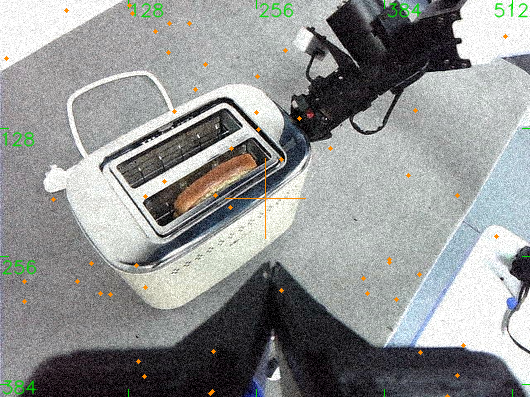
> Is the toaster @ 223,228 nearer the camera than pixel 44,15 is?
Yes
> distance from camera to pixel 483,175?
63.6 centimetres
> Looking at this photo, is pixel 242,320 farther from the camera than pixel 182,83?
No
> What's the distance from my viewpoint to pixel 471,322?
53.3 centimetres
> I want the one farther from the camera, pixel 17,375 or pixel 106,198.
Pixel 17,375
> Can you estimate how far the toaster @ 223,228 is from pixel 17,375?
32.9 centimetres
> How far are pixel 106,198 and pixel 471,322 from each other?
50.5 centimetres
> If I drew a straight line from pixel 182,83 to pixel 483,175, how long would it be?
54.9 centimetres
